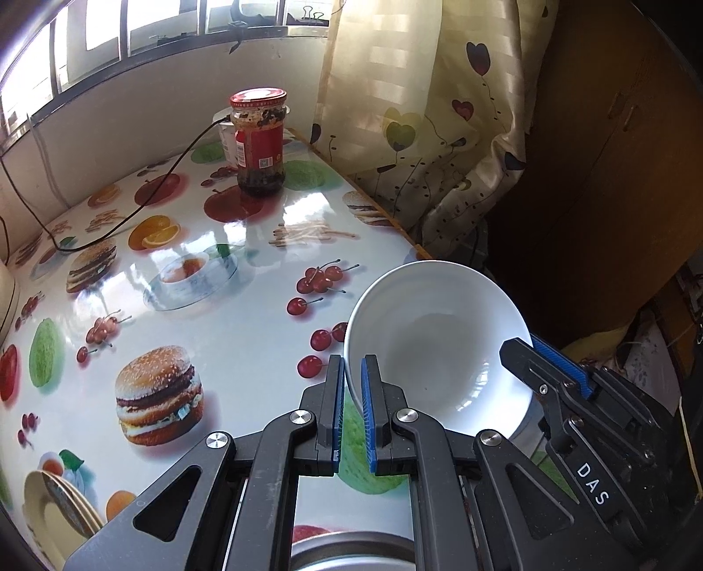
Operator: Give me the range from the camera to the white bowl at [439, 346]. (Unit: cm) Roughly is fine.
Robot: 15
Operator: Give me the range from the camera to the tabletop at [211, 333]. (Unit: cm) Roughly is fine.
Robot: 21
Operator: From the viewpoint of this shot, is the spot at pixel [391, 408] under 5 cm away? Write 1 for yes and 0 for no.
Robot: 0
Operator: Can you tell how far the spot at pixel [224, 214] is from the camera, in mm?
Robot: 297
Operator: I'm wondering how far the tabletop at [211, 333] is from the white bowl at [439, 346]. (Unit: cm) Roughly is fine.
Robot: 18
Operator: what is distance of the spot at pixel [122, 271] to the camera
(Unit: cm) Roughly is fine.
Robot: 23
